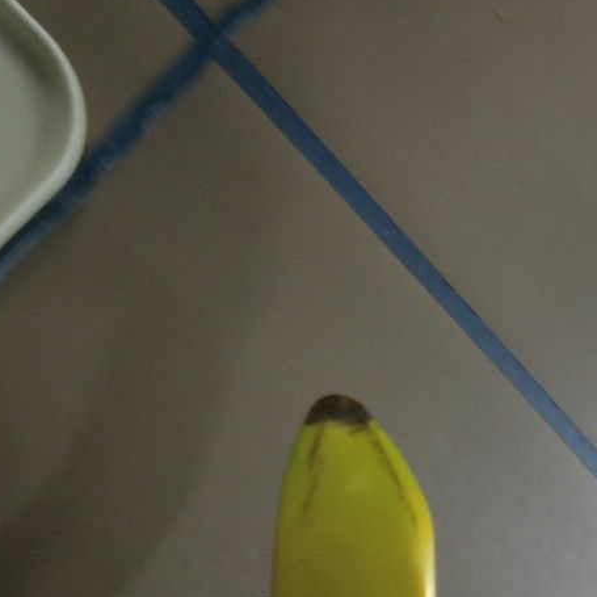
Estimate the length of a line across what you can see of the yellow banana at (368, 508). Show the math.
Actual size ≈ 3.1 cm
Opposite edges: (280, 508), (427, 508)
Apparent size = 427 − 280 = 147 px
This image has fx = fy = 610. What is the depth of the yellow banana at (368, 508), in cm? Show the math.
Distance = focal length × actual size / apparent size = 610 × 3.1 / 147 = 12.9 cm
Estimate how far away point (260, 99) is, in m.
0.235
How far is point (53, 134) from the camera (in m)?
0.210
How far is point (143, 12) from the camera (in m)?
0.221
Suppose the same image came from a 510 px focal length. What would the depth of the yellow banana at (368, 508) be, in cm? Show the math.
Distance = focal length × actual size / apparent size = 510 × 3.1 / 147 = 10.8 cm
